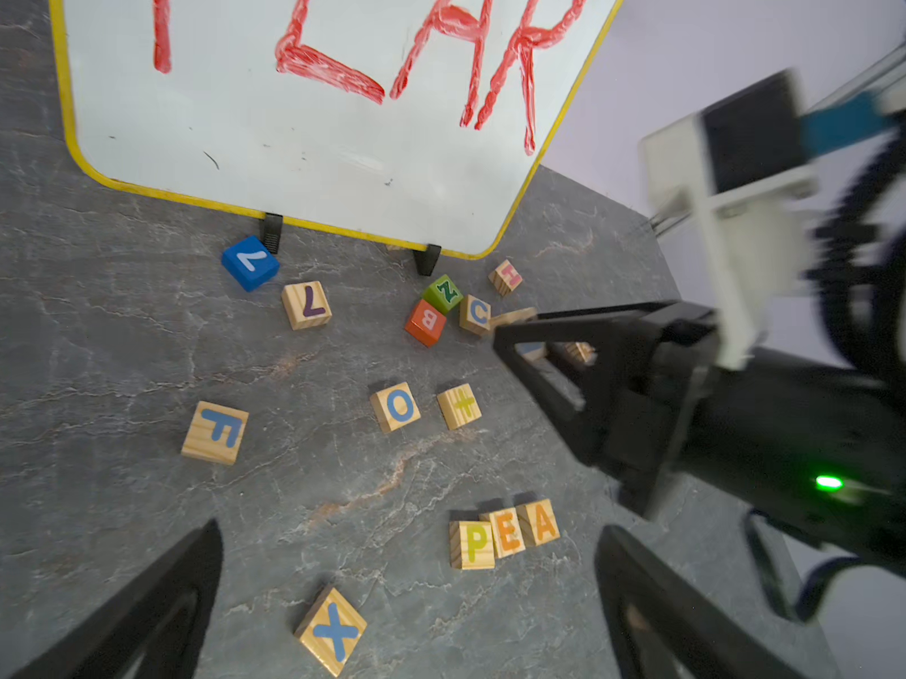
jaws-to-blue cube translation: Left by 11.0 cm / up by 0.3 cm / forward by 21.9 cm
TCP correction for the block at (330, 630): Left by 3.9 cm / down by 15.8 cm
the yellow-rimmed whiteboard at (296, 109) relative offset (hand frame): Left by 7.1 cm / up by 9.9 cm / forward by 24.6 cm
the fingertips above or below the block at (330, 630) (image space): Above
